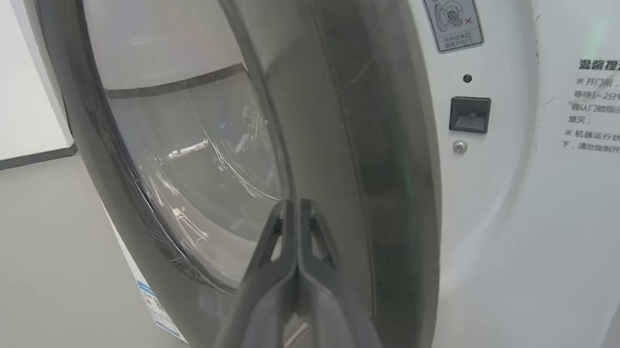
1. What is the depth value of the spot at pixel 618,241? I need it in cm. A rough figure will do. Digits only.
22
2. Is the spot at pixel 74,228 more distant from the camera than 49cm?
Yep.
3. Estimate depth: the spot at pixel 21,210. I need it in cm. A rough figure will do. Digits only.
113
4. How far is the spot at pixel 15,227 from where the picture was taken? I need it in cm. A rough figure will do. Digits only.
105
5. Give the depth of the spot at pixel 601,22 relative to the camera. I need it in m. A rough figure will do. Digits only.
0.18
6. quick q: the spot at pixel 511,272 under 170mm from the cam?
Nope.
